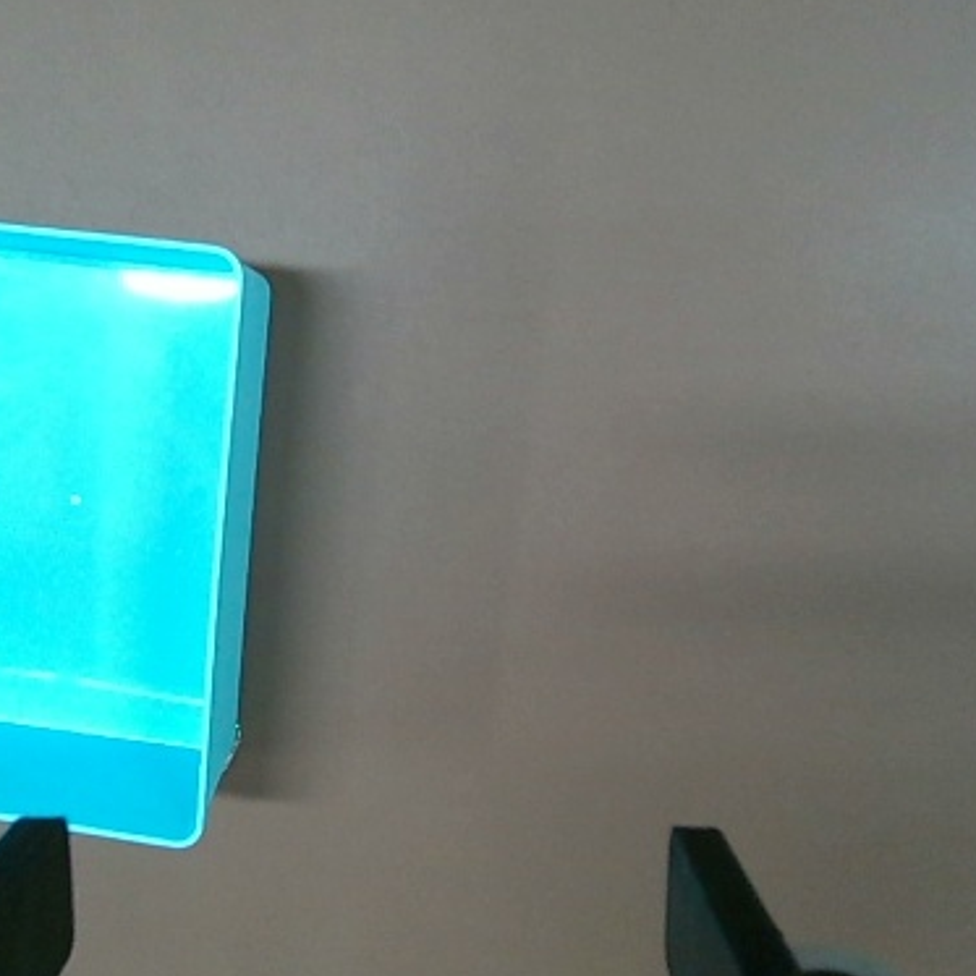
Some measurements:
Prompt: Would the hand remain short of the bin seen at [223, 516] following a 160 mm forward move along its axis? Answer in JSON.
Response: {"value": true}

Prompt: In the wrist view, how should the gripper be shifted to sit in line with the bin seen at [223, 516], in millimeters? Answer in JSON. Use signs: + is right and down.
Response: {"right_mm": -99, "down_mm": -22}

